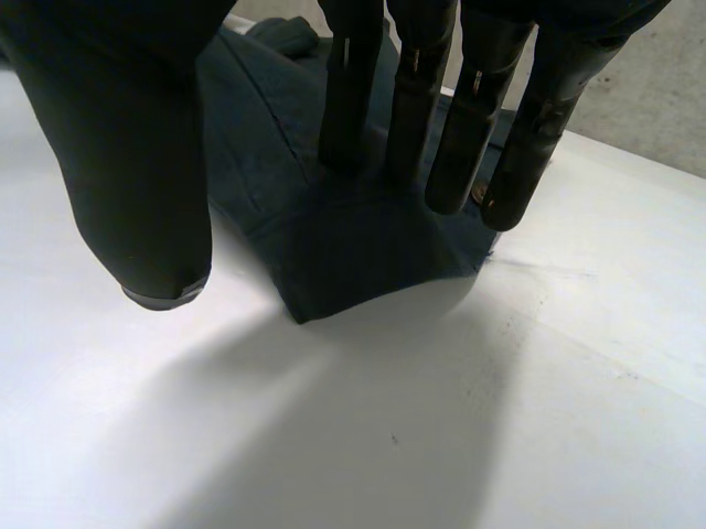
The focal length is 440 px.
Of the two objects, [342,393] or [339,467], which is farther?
[342,393]

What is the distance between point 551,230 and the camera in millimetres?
287

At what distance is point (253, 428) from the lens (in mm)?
122

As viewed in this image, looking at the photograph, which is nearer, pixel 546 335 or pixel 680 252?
pixel 546 335

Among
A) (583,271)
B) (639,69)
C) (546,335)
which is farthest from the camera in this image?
(639,69)

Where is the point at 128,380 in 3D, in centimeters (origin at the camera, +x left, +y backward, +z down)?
(6.4, -12.6, 3.5)

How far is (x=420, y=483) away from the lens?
0.12 meters

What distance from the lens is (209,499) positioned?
104mm

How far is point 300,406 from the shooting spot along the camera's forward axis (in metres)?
0.13

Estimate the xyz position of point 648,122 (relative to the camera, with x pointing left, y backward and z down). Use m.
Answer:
(-0.407, -0.587, -0.189)

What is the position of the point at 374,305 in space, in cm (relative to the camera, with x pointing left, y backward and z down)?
(-1.0, -18.0, 1.9)

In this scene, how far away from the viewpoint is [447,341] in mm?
171

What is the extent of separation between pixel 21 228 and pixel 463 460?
0.19m

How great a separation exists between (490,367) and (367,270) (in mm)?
63

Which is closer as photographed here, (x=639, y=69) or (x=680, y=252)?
(x=680, y=252)

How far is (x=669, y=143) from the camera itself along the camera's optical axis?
58.2 cm

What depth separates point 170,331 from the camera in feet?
0.47

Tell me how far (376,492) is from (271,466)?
1.12 inches

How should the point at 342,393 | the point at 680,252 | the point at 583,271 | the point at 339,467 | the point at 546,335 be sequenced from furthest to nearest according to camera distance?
the point at 680,252, the point at 583,271, the point at 546,335, the point at 342,393, the point at 339,467

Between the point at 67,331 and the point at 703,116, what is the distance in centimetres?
71.7

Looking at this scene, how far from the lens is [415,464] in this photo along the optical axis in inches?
4.86

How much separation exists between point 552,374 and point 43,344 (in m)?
0.18
